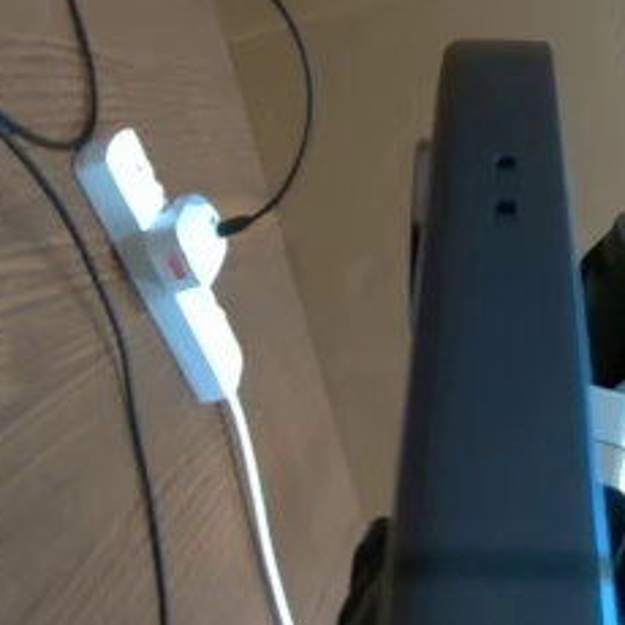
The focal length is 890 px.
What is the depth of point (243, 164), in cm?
89.2
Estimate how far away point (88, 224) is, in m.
0.553
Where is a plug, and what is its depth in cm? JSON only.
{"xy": [169, 240], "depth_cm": 56.8}
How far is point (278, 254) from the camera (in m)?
0.935
